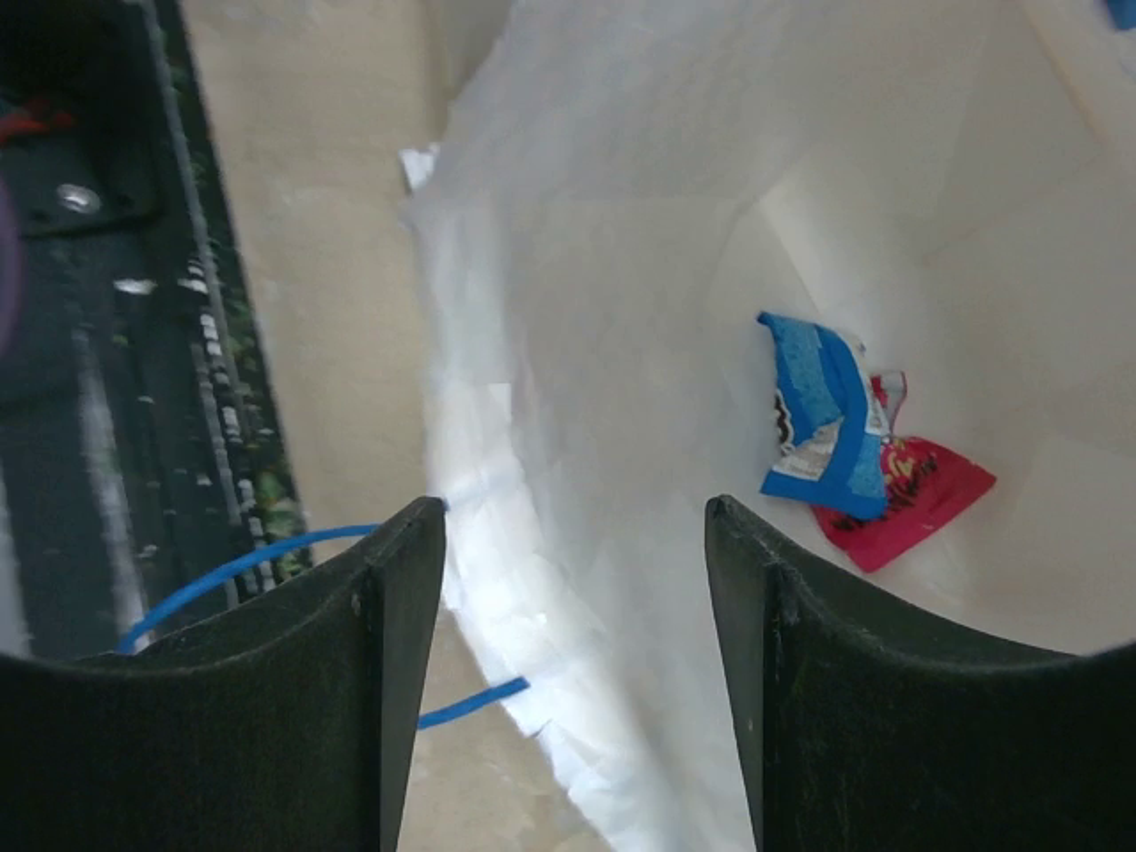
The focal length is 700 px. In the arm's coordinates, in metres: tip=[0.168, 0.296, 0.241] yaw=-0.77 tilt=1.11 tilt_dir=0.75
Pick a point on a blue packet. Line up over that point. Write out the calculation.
Blue packet: pixel (813, 412)
Going straight down, the gripper lands at: (533, 553)
Gap right in the picture ~ 0.145 m
Gap up in the picture ~ 0.072 m
Picture right, in the arm's axes = (cos(yaw), sin(yaw)) = (cos(-0.77), sin(-0.77)) = (0.718, -0.696)
Picture up, in the arm's axes = (-sin(yaw), cos(yaw)) = (0.696, 0.718)
Move = gap right * picture right + gap up * picture up = 0.145 * (0.718, -0.696) + 0.072 * (0.696, 0.718) = (0.154, -0.049) m
New position = tip + move = (0.168, 0.296) + (0.154, -0.049) = (0.322, 0.247) m
Distance to move = sqrt(0.154**2 + (-0.049)**2) = 0.162 m
Lined up before the move (within 0.02 m)? 0.162 >= 0.02, so no
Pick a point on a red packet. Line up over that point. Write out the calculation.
Red packet: pixel (923, 497)
Going straight down, the gripper lands at: (533, 553)
Gap right in the picture ~ 0.208 m
Gap up in the picture ~ 0.029 m
Picture right, in the arm's axes = (cos(yaw), sin(yaw)) = (cos(-0.77), sin(-0.77)) = (0.718, -0.696)
Picture up, in the arm's axes = (-sin(yaw), cos(yaw)) = (0.696, 0.718)
Move = gap right * picture right + gap up * picture up = 0.208 * (0.718, -0.696) + 0.029 * (0.696, 0.718) = (0.170, -0.124) m
New position = tip + move = (0.168, 0.296) + (0.170, -0.124) = (0.338, 0.172) m
Distance to move = sqrt(0.170**2 + (-0.124)**2) = 0.210 m
Lined up before the move (within 0.02 m)? 0.210 >= 0.02, so no
